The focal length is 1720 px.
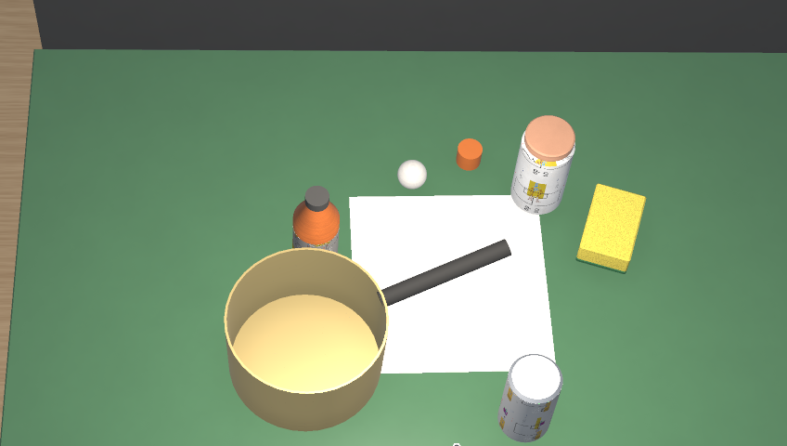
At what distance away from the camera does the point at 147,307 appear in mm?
2209

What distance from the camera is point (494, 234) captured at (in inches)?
90.37

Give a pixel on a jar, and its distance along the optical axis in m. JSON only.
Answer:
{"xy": [543, 164], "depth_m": 2.207}

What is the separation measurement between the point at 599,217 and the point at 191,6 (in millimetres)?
683

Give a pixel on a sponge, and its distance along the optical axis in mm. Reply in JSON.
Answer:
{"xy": [611, 229], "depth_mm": 2267}

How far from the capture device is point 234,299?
2.115m

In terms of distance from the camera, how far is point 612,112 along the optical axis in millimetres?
2410

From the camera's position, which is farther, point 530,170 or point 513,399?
point 530,170

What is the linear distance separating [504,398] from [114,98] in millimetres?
706

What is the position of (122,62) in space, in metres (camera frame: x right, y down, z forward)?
(-0.379, -0.224, 2.404)

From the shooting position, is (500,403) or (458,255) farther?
(458,255)

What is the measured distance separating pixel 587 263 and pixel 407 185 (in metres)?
0.261

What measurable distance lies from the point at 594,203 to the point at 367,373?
1.391 ft

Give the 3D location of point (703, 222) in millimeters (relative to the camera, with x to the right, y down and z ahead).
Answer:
(420, -1, 2325)

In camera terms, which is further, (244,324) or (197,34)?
(197,34)

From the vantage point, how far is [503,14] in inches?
100.16

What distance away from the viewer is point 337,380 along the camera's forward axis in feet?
7.108

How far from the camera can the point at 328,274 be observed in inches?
85.73

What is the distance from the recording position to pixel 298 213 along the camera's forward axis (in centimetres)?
214.1
